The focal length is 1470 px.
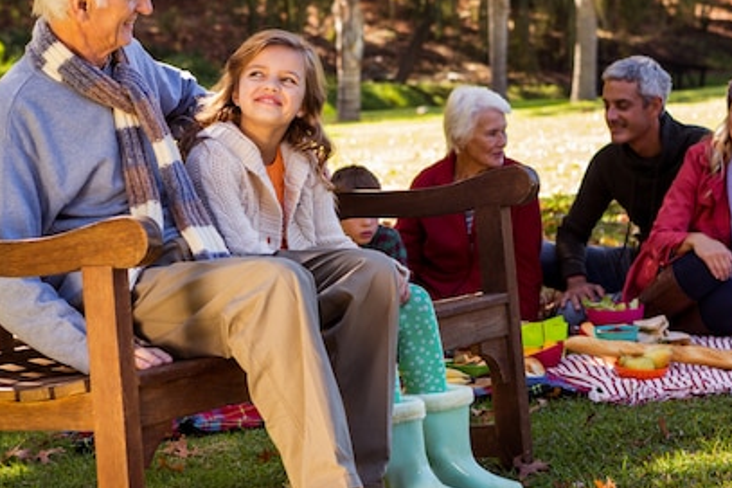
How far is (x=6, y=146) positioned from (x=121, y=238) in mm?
622

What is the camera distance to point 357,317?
134 inches

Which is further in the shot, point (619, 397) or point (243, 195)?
point (619, 397)

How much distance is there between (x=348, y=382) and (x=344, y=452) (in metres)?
0.29

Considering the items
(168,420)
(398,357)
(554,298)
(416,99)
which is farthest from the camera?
(416,99)

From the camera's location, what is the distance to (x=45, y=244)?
118 inches

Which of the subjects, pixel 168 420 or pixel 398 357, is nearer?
pixel 168 420

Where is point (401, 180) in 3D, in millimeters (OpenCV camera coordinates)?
(333, -583, 13620)

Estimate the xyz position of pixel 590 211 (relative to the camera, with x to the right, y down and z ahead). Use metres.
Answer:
(1.06, -0.15, 6.94)

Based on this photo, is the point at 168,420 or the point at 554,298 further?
the point at 554,298

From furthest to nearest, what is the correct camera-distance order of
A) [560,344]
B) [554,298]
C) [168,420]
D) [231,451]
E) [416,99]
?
[416,99] → [554,298] → [560,344] → [231,451] → [168,420]

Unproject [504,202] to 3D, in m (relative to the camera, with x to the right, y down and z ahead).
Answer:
(0.41, -0.12, 4.30)

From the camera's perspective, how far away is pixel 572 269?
6.91 meters

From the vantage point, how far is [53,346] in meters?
3.23

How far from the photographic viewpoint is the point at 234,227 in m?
3.74

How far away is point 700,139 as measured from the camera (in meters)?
6.84

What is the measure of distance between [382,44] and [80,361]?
34092 mm

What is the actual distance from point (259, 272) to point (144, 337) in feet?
1.24

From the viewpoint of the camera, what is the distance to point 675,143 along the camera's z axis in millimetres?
6846

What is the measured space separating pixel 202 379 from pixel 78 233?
49 centimetres

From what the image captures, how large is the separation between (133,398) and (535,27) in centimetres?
3343

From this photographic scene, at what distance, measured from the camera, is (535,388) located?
18.0ft

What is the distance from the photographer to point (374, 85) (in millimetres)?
31647
